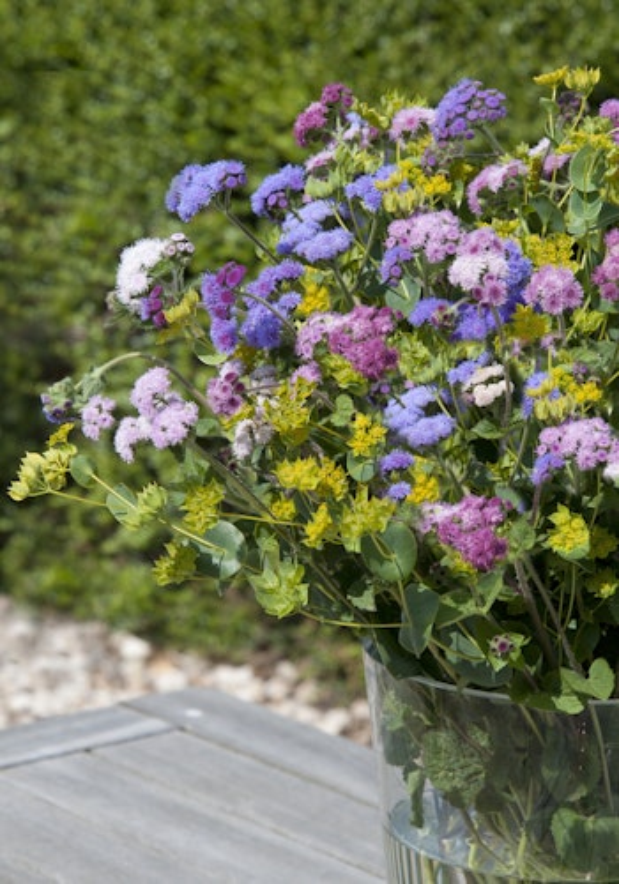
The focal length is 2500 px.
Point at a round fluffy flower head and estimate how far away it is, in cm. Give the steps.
Location: (471, 529)
Endpoints: (427, 506), (506, 547)
Span in pixels = sqrt((506 - 427)^2 + (547 - 506)^2) = 89 px
Real span ≈ 6.5 cm
Distance from the camera = focal length * real span / span in pixels = 2500 * 6.5 / 89 = 182.6 cm
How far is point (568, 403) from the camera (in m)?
1.827
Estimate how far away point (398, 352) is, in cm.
190.4
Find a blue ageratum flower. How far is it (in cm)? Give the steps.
Location: (418, 418)
Endpoints: (389, 402), (448, 435)
Span in pixels = sqrt((448 - 389)^2 + (435 - 402)^2) = 68 px
Real span ≈ 5.1 cm
Distance from the camera = focal length * real span / span in pixels = 2500 * 5.1 / 68 = 187.5 cm
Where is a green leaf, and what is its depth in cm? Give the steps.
Location: (418, 617)
Endpoints: (412, 653), (421, 584)
Span in pixels = sqrt((421 - 412)^2 + (653 - 584)^2) = 70 px
Real span ≈ 5.2 cm
Distance from the camera = focal length * real span / span in pixels = 2500 * 5.2 / 70 = 185.7 cm
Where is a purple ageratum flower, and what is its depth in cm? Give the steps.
Location: (154, 414)
Endpoints: (124, 458), (170, 382)
Span in pixels = sqrt((170 - 124)^2 + (458 - 382)^2) = 89 px
Real span ≈ 6.8 cm
Distance from the camera = focal length * real span / span in pixels = 2500 * 6.8 / 89 = 191.0 cm
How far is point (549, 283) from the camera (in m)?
1.868
